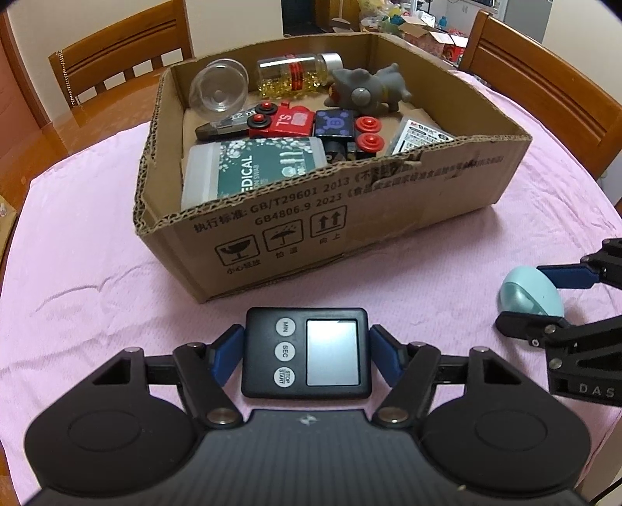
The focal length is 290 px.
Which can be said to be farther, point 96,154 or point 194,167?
point 96,154

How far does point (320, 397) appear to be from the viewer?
132 mm

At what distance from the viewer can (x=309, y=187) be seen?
12.2 centimetres

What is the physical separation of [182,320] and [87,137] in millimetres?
347

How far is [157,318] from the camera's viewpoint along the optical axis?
0.167m

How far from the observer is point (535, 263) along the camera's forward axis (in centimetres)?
18.4

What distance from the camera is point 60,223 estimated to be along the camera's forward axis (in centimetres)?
21.3

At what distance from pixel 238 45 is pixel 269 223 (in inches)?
82.40

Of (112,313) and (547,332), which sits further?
(112,313)

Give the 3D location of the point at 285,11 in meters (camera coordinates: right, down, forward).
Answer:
(-0.266, -3.138, 2.634)

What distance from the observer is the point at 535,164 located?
24.3cm

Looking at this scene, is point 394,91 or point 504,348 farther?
point 394,91

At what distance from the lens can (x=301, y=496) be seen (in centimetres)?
3.7

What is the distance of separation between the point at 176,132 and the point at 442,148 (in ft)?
0.703

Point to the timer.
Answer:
[305,352]

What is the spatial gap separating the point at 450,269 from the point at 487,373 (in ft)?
0.377

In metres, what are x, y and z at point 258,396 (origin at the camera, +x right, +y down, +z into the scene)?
(-0.024, 0.067, 0.133)

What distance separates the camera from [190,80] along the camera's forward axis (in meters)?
0.255
